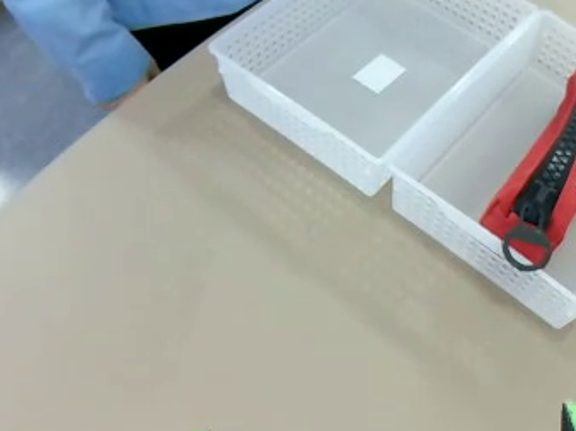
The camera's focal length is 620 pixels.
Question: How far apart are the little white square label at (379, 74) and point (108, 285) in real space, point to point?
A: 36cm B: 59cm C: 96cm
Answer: A

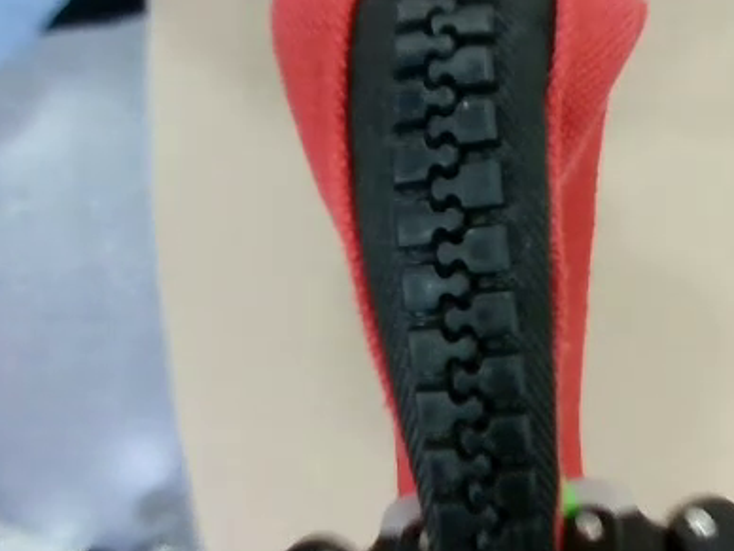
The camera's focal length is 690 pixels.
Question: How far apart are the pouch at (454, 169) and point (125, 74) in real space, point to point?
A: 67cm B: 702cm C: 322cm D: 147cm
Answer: D

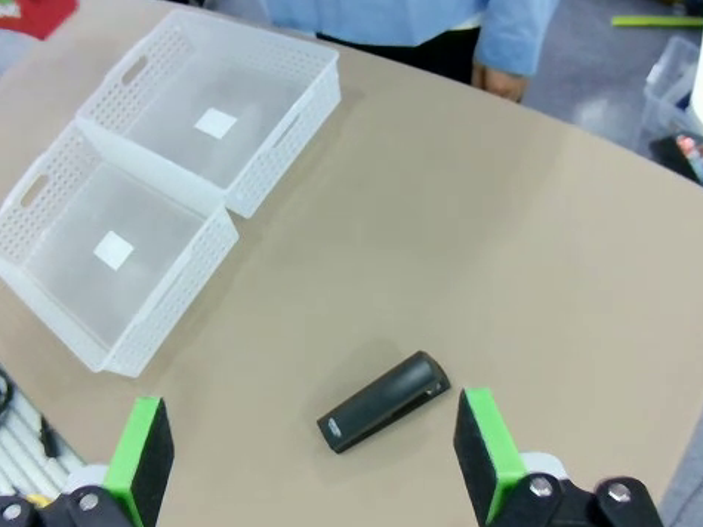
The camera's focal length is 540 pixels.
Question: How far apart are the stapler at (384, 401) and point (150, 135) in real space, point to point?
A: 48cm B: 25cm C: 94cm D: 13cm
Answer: A

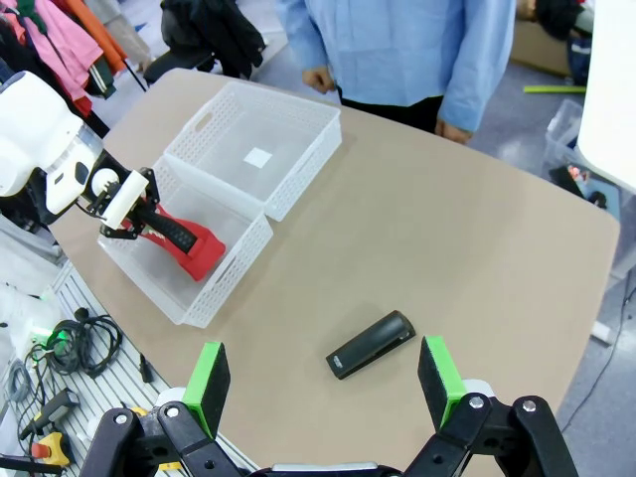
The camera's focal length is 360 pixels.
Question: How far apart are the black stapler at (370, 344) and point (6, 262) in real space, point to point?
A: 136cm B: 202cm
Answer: B

